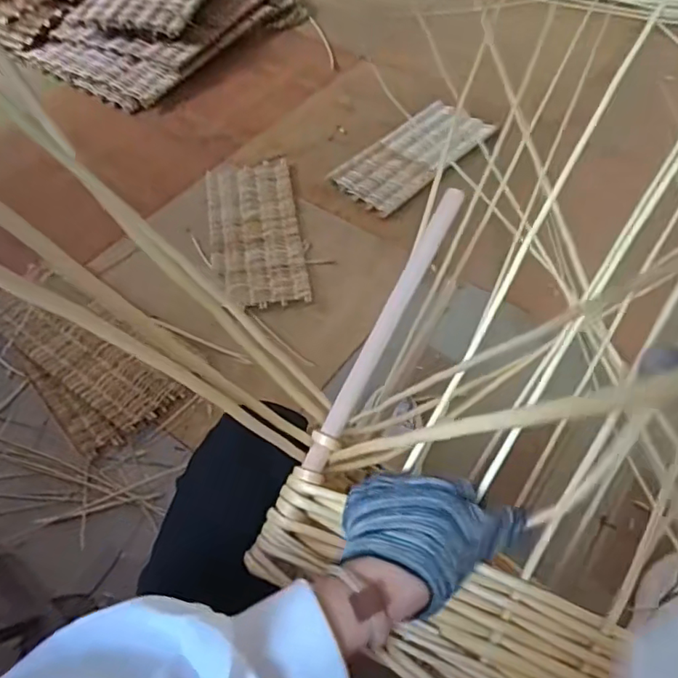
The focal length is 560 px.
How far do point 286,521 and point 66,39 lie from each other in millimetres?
1803

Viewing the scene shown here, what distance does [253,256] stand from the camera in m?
1.215

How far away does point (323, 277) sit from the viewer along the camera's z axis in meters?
1.173

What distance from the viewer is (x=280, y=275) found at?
3.874 feet

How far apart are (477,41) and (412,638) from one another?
6.028 feet

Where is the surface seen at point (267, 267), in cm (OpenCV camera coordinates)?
(-15.2, -15.4, 120.1)

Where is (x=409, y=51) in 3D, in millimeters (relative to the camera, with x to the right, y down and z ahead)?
(218, -886, 1735)

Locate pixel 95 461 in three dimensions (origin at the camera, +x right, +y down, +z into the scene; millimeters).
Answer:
(-412, 206, 952)

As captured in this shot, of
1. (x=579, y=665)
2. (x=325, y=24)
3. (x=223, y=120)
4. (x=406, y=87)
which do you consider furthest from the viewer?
(x=325, y=24)

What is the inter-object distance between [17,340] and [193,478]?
0.786 meters

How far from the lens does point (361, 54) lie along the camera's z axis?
1.753 meters

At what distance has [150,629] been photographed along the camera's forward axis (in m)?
0.267

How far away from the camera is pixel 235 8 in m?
1.772

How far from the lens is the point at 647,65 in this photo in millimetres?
1730

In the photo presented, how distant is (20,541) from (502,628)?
803 millimetres

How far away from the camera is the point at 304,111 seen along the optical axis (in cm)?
156.2

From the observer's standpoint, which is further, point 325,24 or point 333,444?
point 325,24

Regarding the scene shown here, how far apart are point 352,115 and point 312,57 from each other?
1.025 feet

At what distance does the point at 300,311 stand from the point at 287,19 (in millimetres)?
1226

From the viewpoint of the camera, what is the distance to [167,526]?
44.8 cm

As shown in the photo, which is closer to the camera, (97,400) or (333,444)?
(333,444)

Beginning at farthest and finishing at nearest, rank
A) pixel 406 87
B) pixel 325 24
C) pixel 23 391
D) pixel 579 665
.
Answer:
pixel 325 24 > pixel 406 87 > pixel 23 391 > pixel 579 665

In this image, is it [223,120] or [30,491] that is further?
[223,120]
